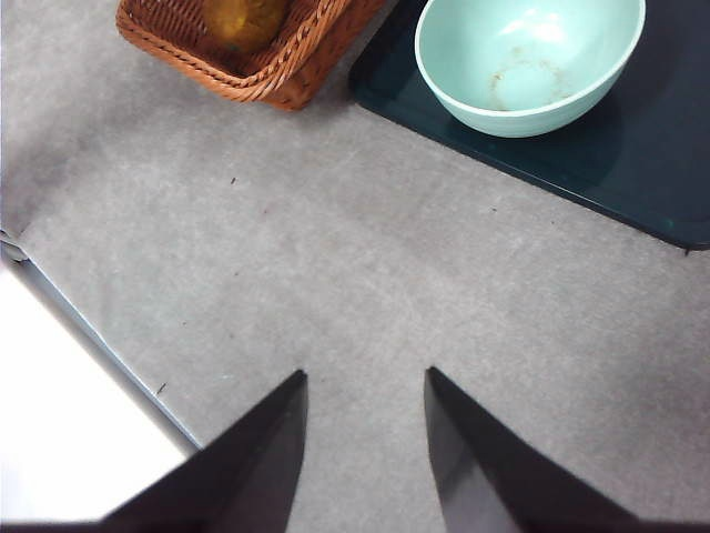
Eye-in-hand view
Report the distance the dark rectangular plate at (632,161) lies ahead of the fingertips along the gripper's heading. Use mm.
Around 184 mm.
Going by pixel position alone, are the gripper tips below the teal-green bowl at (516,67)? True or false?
True.
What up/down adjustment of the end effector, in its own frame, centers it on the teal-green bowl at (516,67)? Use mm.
Up by 74 mm.
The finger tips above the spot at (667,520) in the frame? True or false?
True.
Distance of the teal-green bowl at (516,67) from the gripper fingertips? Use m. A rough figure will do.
Around 0.28 m.
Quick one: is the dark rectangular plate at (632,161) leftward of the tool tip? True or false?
False.
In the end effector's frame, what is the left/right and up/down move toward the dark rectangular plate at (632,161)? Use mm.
Right by 153 mm / up by 23 mm.
